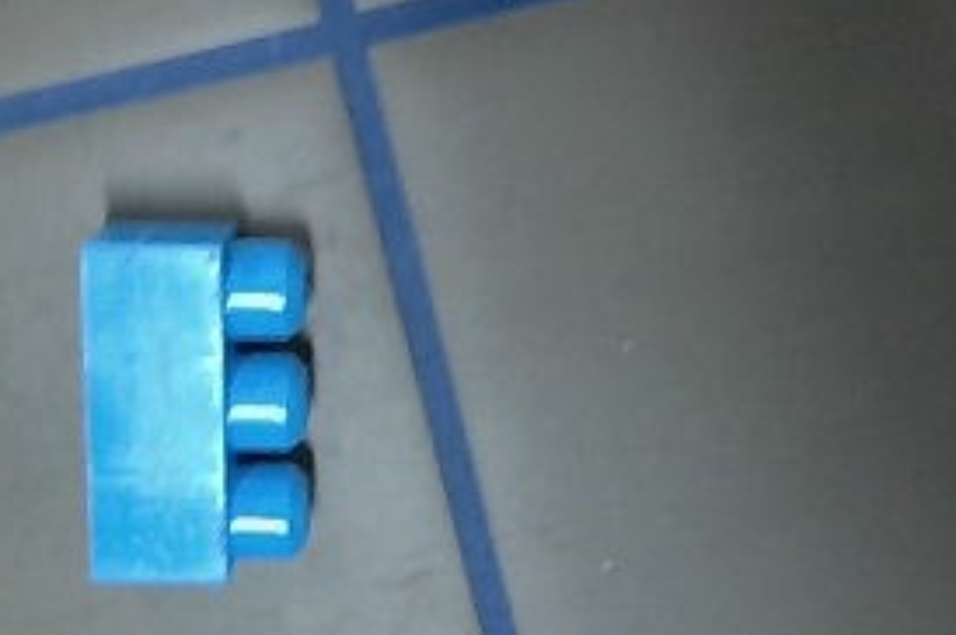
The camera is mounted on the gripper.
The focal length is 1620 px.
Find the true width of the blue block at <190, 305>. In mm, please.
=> Roughly 59 millimetres.
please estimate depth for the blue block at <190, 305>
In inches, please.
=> It's about 17 inches away.
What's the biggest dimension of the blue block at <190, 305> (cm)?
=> That's around 10 centimetres.
